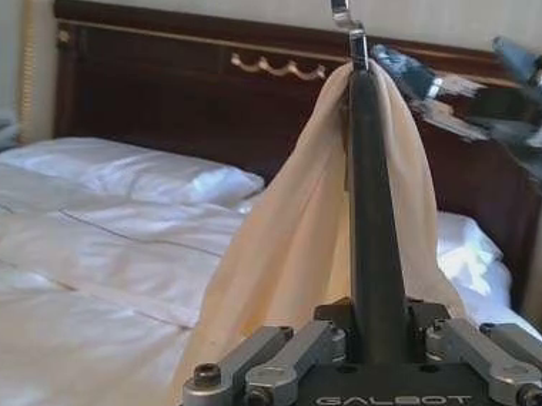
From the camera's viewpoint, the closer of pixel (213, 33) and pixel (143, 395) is pixel (143, 395).
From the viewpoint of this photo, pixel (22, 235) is 1.2 m away.
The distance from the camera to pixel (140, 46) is 2.2 m.
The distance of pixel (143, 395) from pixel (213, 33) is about 1.5 m.
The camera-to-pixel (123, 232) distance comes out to 1.2 m.
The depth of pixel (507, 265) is 1.7 m.
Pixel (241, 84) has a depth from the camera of 2.0 m.
